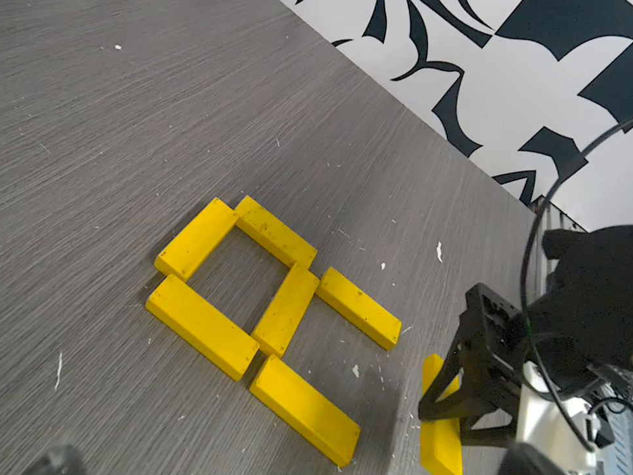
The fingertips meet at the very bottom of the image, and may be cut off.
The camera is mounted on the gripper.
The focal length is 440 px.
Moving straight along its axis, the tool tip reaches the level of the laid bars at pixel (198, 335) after 0.194 meters.
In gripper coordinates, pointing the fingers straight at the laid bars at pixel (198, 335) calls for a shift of 0.063 meters to the left and 0.128 meters down.
